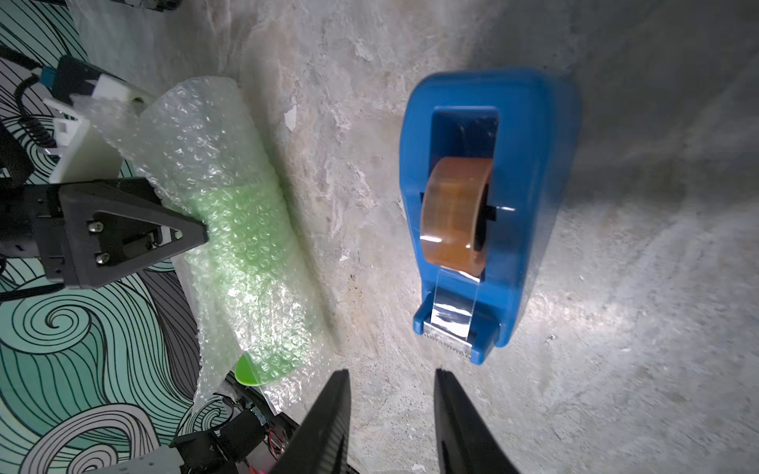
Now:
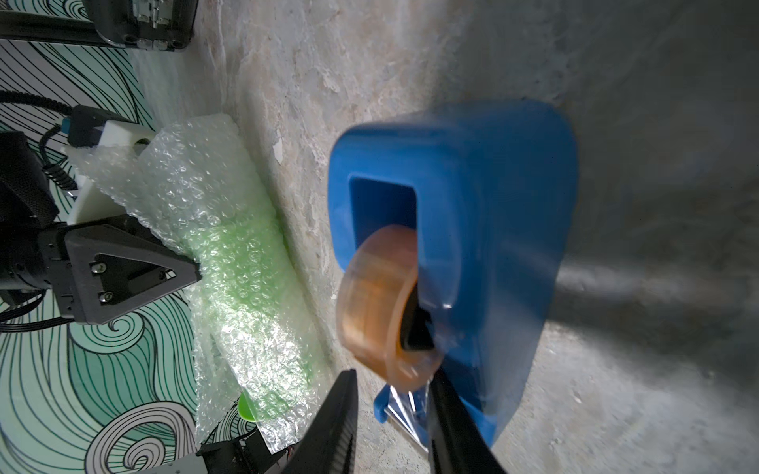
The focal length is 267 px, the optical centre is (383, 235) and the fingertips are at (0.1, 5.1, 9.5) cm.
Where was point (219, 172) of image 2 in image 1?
[233, 133]
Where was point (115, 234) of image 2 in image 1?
[114, 192]
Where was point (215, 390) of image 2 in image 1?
[216, 354]
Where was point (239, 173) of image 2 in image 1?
[248, 138]
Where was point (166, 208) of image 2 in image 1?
[172, 168]
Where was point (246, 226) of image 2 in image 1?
[257, 189]
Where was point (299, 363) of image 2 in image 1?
[303, 324]
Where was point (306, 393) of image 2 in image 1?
[310, 353]
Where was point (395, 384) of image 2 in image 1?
[472, 268]
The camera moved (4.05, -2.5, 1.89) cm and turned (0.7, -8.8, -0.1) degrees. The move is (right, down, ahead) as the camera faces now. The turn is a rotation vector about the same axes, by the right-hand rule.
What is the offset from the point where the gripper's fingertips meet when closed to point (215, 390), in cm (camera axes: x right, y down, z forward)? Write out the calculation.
In image 1: (216, 354)
Lens distortion: small
With the camera's turn undone = (216, 354) rotated by (-0.7, 8.8, 0.1) degrees = (268, 348)
Disparity in x = 268 - 215 = 53 px
Pixels from centre = 268 - 383 = -115 px
Depth = (focal length * move right - pixels from centre * move ahead) / disparity = (267 * 4.05 - (-115) * 1.89) / 53 = (1081.35 - (-217.35)) / 53 = 1298.7 / 53 = 24.5 cm
Right of the camera: about -15.6 cm
Down from the camera: about 13.4 cm
From the fingertips = (right, down, depth) - fingertips = (-15.6, 13.4, 24.5) - (0.1, 5.1, 9.5) = (-15.7, 8.3, 15.0) cm
Would the fingertips close on that exact spot? no
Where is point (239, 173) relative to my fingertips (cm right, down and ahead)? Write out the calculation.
In image 1: (248, 138)
Lens distortion: small
With the camera's turn undone = (248, 138) rotated by (-0.7, 8.8, 0.1) degrees = (297, 147)
Disparity in x = 297 - 239 = 58 px
Pixels from centre = 297 - 383 = -86 px
Depth = (focal length * move right - pixels from centre * move ahead) / disparity = (267 * 4.05 - (-86) * 1.89) / 58 = (1081.35 - (-162.54)) / 58 = 1243.89 / 58 = 21.4 cm
Right of the camera: about -11.6 cm
Down from the camera: about -4.6 cm
From the fingertips = (right, down, depth) - fingertips = (-11.6, -4.6, 21.4) - (0.1, 5.1, 9.5) = (-11.7, -9.7, 11.9) cm
Would the fingertips close on that exact spot? no
